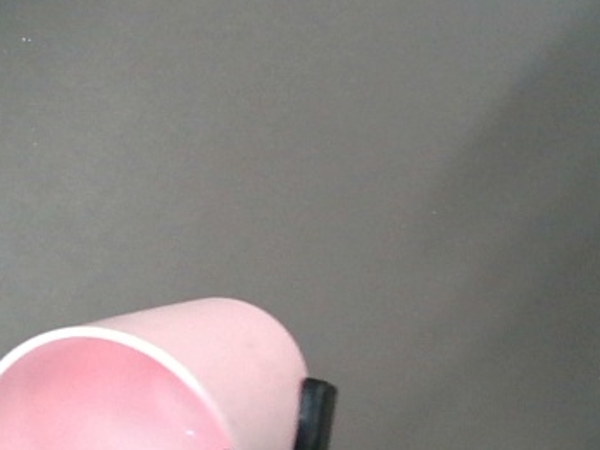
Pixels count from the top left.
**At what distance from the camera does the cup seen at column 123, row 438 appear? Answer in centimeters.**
20.4

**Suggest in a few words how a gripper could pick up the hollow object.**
Pinch its rim gently

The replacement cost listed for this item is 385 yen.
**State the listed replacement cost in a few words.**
385 yen

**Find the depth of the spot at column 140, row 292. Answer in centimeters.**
57.3

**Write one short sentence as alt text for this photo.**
A pink cup lies on a plain dark grey surface.

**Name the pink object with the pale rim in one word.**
Cup

